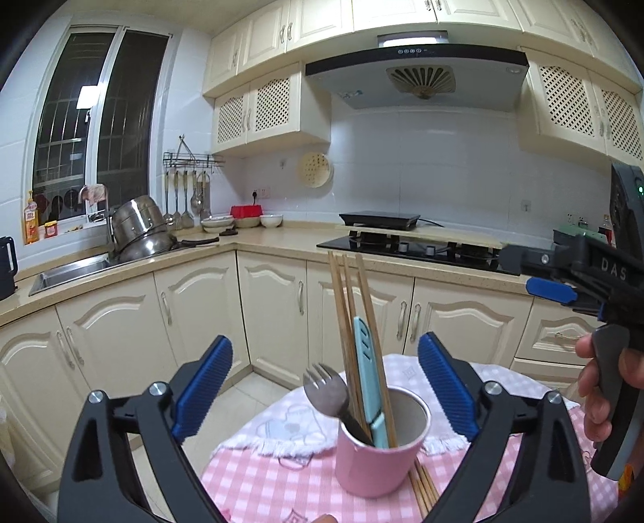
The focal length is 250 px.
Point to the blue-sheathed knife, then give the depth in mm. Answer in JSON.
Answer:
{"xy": [368, 369], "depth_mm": 208}

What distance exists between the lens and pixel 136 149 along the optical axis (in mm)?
1044

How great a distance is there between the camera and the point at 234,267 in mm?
1140

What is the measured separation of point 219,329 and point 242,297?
0.20 m

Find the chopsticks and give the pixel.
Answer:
[372, 322]

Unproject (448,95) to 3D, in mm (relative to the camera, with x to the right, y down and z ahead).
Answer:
(598, -843, 866)

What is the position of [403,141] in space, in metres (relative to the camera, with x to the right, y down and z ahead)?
(0.419, -0.685, 1.149)

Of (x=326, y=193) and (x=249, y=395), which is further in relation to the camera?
(x=326, y=193)

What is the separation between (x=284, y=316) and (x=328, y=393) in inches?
36.33

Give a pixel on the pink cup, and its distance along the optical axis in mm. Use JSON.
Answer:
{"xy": [374, 462], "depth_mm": 150}

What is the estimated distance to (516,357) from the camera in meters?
0.60

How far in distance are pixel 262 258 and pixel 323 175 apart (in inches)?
26.61

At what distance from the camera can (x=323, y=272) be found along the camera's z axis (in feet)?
2.98

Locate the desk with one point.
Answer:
(459, 474)

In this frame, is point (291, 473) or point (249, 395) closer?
point (291, 473)

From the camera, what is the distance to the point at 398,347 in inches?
32.51

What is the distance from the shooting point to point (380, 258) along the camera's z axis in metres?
0.81

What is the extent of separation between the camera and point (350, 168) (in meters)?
1.34

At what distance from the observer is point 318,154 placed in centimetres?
138.4

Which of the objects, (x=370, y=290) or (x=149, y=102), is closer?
(x=370, y=290)

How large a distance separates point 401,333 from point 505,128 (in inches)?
44.48
